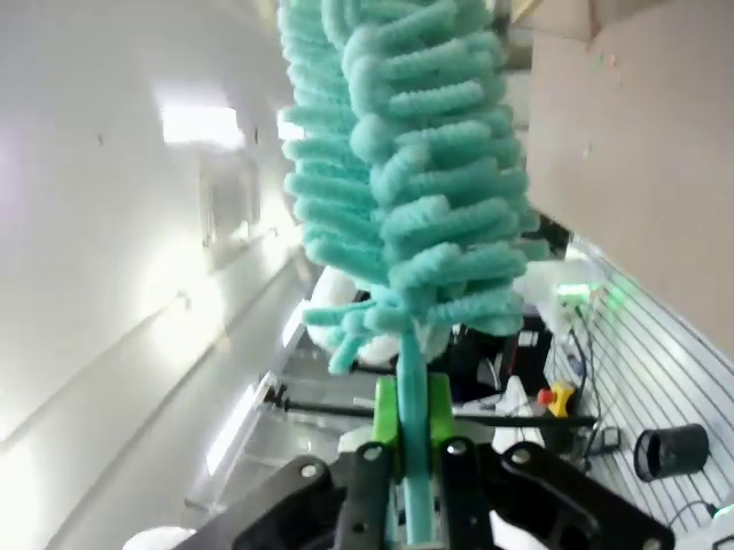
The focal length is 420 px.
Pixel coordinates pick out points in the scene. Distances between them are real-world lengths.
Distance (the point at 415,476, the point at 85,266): 6.5 feet
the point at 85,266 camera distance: 5.4 feet
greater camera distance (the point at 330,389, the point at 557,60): the point at 330,389
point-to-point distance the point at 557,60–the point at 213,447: 10.5 feet
